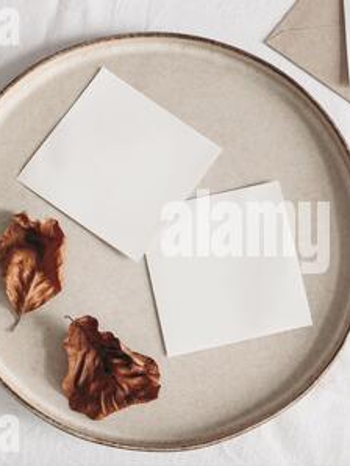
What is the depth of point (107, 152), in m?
0.543
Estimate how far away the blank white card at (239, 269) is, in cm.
54.6
